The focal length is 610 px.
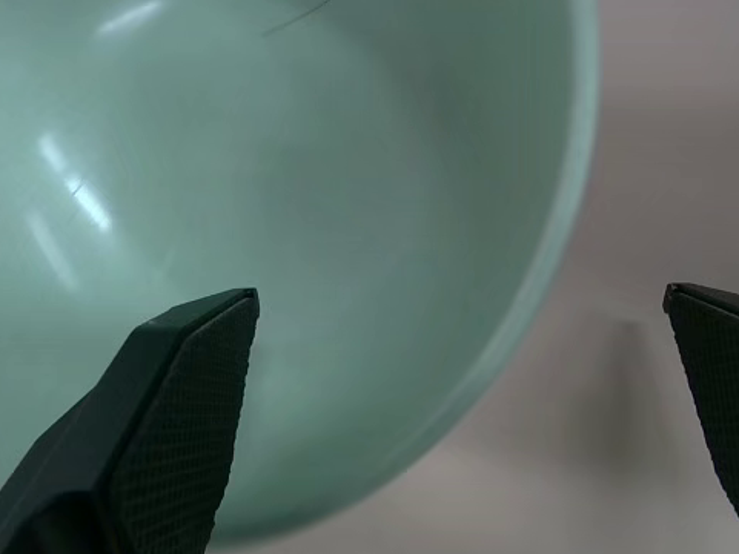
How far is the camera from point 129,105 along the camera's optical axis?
0.448 ft

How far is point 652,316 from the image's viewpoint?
4.27 inches

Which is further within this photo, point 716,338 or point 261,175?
point 261,175

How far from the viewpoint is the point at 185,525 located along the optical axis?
7.3cm

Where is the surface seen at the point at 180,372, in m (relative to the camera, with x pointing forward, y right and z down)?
(0.073, -0.022, 0.011)

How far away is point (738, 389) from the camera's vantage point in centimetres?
7.9

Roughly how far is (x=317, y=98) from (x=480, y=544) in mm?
92

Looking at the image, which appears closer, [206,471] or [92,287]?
[206,471]

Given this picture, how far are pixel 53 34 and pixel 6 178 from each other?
1.29 inches

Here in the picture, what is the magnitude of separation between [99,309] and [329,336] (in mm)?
53

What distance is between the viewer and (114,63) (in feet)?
0.45

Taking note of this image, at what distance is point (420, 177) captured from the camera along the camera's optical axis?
4.72 inches

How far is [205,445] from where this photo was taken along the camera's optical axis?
7.9 cm

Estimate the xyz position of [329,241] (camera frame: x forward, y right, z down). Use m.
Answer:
(0.127, -0.008, -0.007)

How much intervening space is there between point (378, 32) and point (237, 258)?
2.18 inches

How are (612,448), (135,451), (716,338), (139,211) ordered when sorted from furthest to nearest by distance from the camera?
(139,211) → (612,448) → (716,338) → (135,451)

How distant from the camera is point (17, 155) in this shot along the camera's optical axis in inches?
5.27

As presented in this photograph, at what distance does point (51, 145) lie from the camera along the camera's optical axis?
136 mm

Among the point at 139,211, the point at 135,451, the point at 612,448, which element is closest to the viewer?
the point at 135,451

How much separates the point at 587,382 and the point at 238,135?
8.7 cm

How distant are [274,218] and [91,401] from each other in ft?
0.22

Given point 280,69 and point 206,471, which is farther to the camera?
point 280,69

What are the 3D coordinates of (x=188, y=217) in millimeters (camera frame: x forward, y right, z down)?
(134, -39, -13)
